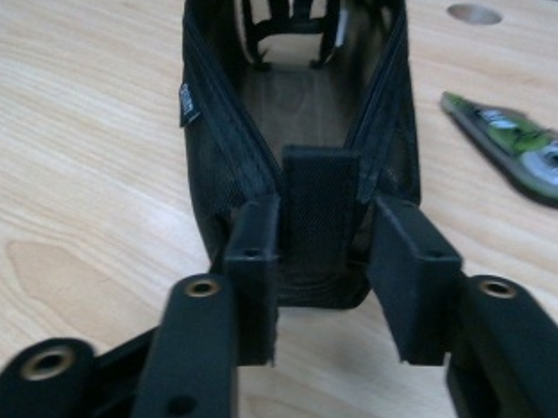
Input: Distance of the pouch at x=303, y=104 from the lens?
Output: 0.241 meters
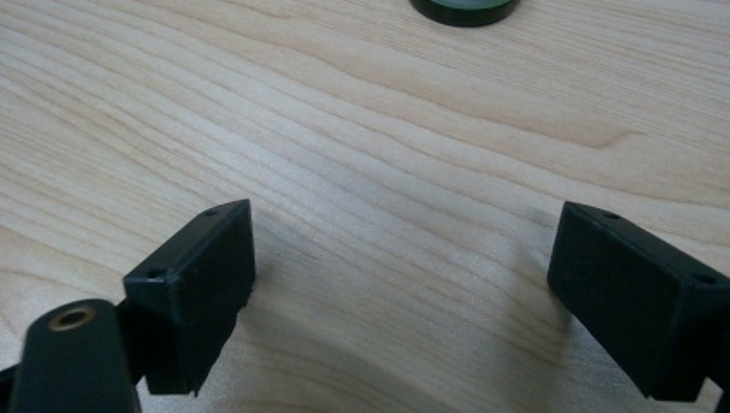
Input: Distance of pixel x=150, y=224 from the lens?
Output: 0.109 meters
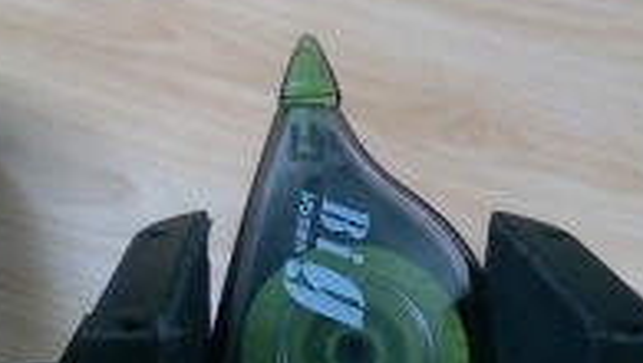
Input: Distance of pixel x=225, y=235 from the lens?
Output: 0.203 meters
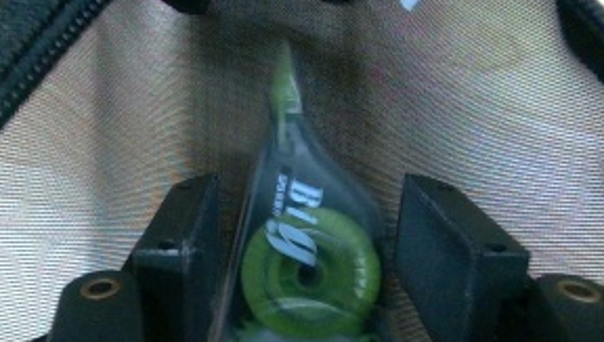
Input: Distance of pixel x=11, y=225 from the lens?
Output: 0.123 meters
